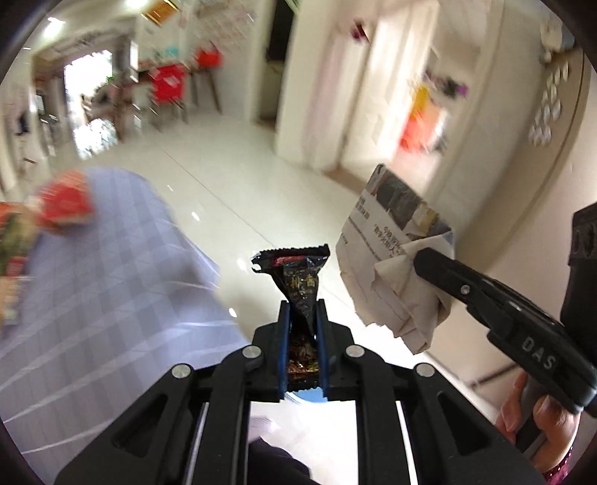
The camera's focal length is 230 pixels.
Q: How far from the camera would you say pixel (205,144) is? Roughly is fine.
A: 184 cm
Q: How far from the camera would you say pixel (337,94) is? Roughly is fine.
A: 126 cm
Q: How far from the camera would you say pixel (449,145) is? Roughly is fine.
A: 96 cm
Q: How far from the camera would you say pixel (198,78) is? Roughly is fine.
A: 247 cm
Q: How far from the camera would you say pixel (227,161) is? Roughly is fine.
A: 165 cm
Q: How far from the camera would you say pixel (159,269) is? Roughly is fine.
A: 16 cm
